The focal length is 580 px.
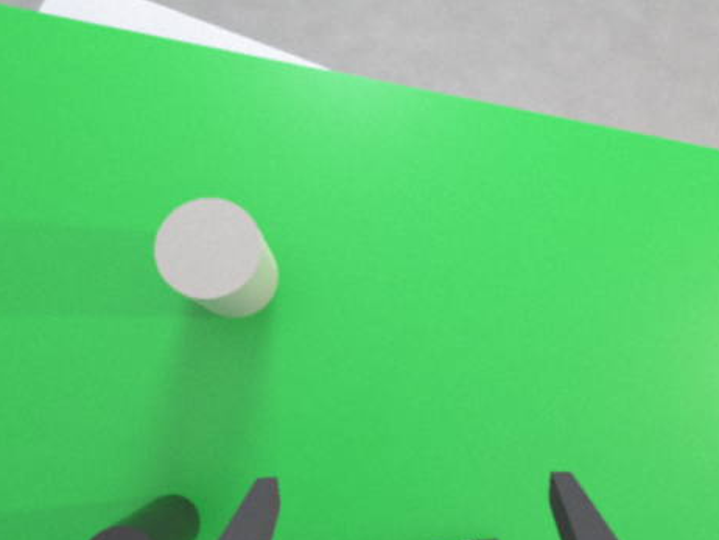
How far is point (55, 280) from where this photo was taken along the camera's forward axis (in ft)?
1.002

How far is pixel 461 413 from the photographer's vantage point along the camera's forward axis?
297 mm

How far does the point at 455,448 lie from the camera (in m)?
0.293

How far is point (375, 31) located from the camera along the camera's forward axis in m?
1.166

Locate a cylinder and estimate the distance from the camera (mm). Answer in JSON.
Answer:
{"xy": [217, 257], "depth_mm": 244}

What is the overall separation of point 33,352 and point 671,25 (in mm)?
1338

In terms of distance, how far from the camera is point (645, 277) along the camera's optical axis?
1.028 ft

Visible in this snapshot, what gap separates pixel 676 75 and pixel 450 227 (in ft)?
3.664

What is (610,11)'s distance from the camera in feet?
3.913

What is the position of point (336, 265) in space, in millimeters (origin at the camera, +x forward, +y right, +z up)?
(311, -11, 2)

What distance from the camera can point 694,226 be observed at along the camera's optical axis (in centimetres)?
32.0

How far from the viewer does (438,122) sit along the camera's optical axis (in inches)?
12.94

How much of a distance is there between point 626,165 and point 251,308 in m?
0.225

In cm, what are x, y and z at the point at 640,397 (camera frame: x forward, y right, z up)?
(30.0, 15.1, -6.9)
